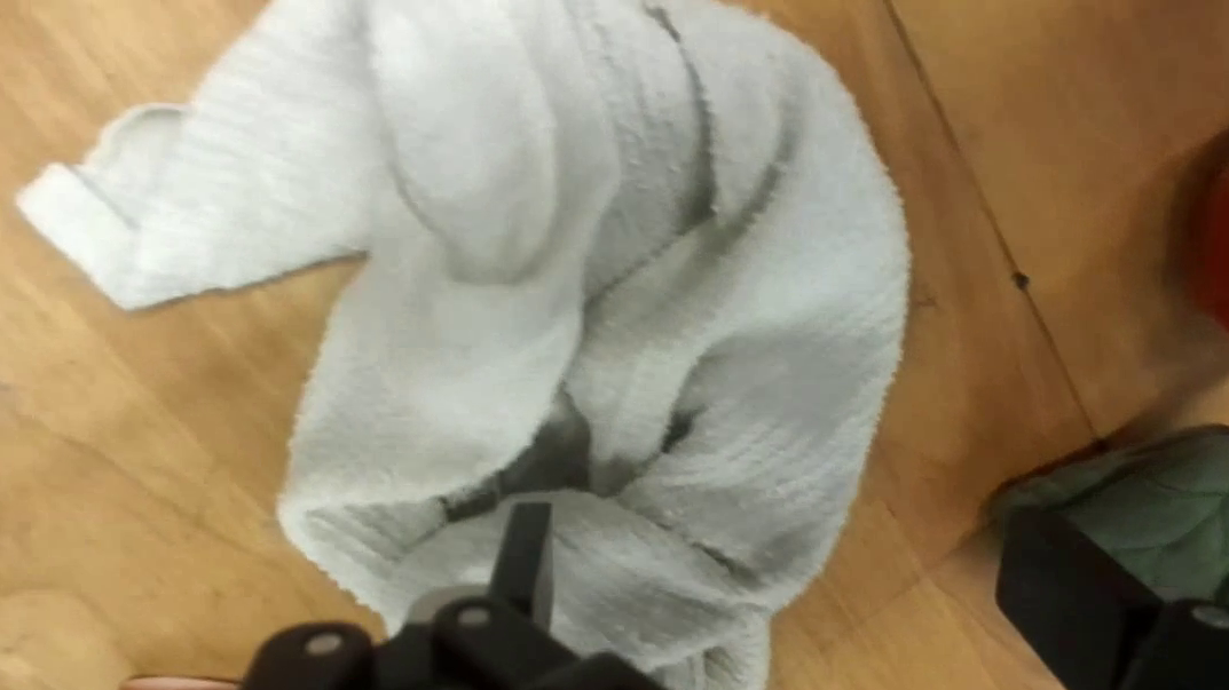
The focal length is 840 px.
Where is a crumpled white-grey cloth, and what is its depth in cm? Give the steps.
Location: (620, 345)
Edges: (37, 177), (882, 406)
Span in pixels = sqrt((882 - 37)^2 + (406 - 177)^2) = 875 px
True span: about 21.4 cm
Distance = focal length * true span / span in pixels = 840 * 21.4 / 875 = 20.5 cm
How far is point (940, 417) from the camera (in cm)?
27.6
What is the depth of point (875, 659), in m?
0.294
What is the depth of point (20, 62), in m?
0.198
